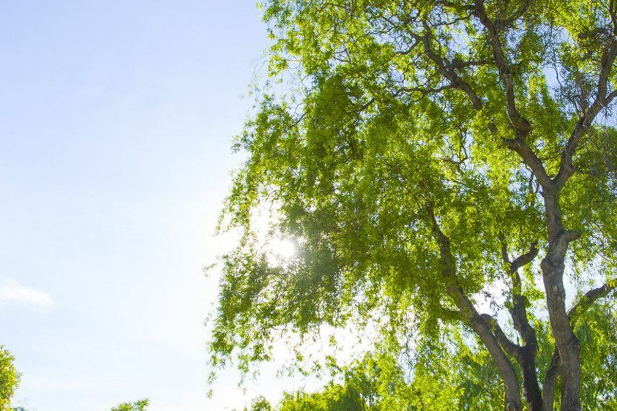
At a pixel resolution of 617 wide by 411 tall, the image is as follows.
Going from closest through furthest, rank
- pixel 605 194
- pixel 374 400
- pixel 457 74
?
pixel 605 194, pixel 457 74, pixel 374 400

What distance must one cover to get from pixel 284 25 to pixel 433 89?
3507mm

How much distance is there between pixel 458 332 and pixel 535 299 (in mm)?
1922

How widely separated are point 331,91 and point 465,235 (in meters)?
3.70

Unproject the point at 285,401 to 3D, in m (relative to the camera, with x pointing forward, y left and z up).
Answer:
(29.48, 0.81, -8.00)

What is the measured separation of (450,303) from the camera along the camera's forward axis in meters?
13.5

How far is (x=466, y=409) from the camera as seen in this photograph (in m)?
19.9

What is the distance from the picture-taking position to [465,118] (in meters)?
14.6

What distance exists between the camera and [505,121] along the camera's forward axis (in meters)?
14.1

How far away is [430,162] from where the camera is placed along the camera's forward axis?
13877mm

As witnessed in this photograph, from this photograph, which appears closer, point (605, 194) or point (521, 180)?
point (605, 194)

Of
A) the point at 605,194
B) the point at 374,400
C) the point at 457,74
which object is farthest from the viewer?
the point at 374,400

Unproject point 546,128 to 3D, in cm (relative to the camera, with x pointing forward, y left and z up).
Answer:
(1393, -479, 155)

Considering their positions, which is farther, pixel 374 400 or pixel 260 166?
pixel 374 400

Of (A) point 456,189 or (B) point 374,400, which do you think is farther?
(B) point 374,400

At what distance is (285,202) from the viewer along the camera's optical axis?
46.3 feet

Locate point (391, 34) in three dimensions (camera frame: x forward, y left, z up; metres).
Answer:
(14.53, -1.73, 3.50)

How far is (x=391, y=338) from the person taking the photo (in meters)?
13.7

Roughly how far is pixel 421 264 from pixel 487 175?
416 cm

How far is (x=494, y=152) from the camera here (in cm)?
1520

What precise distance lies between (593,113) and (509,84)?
5.30 ft

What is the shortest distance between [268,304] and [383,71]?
202 inches

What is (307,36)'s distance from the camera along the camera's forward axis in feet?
49.1
